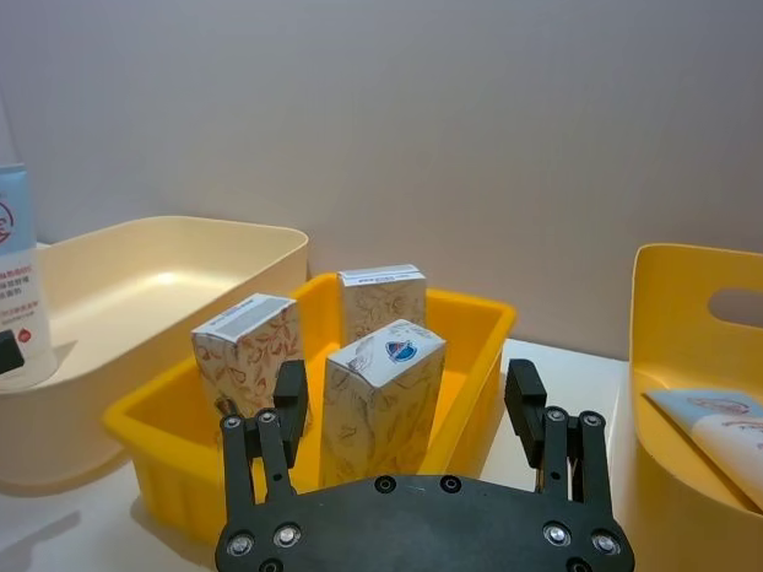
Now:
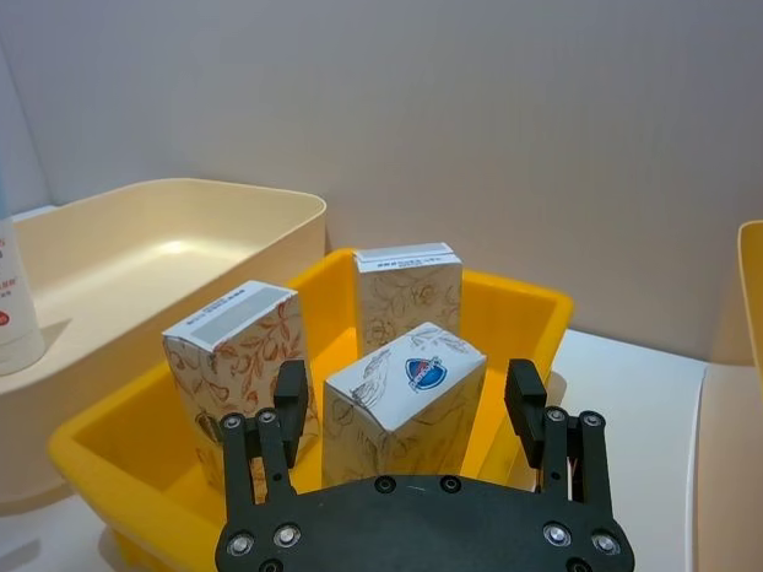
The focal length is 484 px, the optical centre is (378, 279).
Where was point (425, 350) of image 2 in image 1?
[400, 336]
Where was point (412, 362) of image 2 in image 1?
[391, 344]
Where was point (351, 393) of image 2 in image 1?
[347, 364]
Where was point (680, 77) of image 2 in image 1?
[589, 135]
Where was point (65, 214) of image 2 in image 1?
[70, 247]
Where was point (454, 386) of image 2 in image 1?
[422, 359]
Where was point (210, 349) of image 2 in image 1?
[234, 340]
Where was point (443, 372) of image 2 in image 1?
[414, 350]
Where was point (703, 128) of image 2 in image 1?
[609, 173]
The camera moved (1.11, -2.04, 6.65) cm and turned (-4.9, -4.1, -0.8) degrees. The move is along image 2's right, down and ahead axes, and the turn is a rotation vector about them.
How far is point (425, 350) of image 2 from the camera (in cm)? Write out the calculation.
Match in image 1: (400, 336)
Lens distortion: small
Without the rotation = (400, 336) rotated by (4.9, 4.1, 0.8) degrees = (434, 295)
Shift in y = 295 - 350 = -55 px
Pixels from centre = 295 - 279 = 16 px
Depth = (focal length * move down - pixels from centre * move ahead) / shift = (484 * (-2.04) - 16 * 6.65) / (-55) = (-987.36 - 106.4) / (-55) = -1093.76 / (-55) = 19.9 cm
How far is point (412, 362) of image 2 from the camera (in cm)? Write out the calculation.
Match in image 1: (391, 344)
Lens distortion: small
Without the rotation = (391, 344) rotated by (4.9, 4.1, 0.8) degrees = (425, 303)
Shift in y = 303 - 362 = -59 px
Pixels from centre = 303 - 279 = 24 px
Depth = (focal length * move down - pixels from centre * move ahead) / shift = (484 * (-2.04) - 24 * 6.65) / (-59) = (-987.36 - 159.6) / (-59) = -1146.96 / (-59) = 19.4 cm
